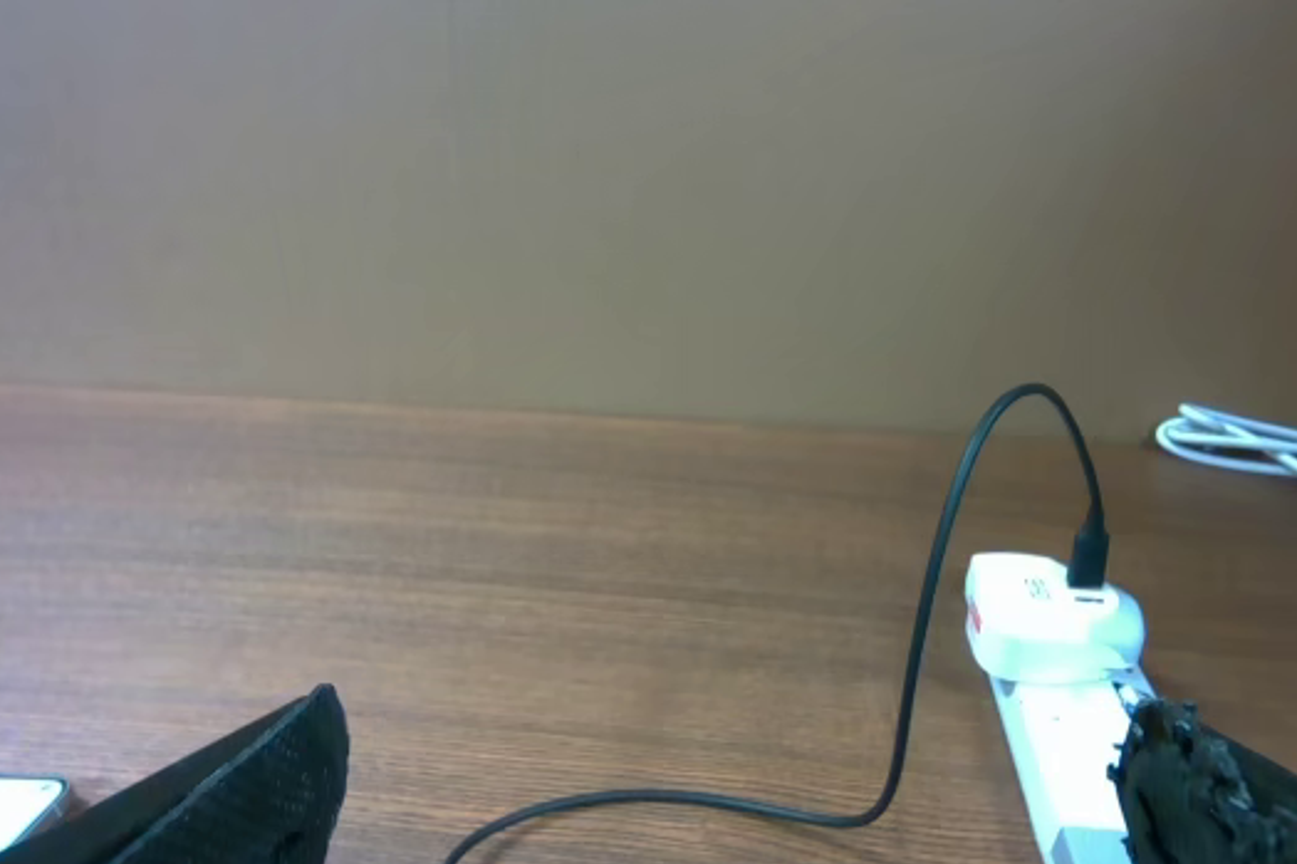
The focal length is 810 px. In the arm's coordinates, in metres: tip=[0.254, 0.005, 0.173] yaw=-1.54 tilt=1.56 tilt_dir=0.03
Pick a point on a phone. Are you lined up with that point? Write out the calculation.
Phone: at (3, 805)
Going straight down, the gripper lands: below the image
Offset right in the image ≈ -0.258 m
Offset up in the image ≈ 0.131 m
Image right, in the arm's axes = (cos(yaw), sin(yaw)) = (cos(-1.54), sin(-1.54)) = (0.031, -1.000)
Image up, in the arm's axes = (-sin(yaw), cos(yaw)) = (1.000, 0.031)
Move = offset right × image right + offset up × image up = -0.258 × (0.031, -1.000) + 0.131 × (1.000, 0.031) = (0.123, 0.262) m
Goal = tip + move = (0.254, 0.005) + (0.123, 0.262) = (0.377, 0.267) m
Length of the move = √(0.123² + 0.262²) = 0.289 m
Lined up (within 0.02 m)? 0.289 ≥ 0.02, so no
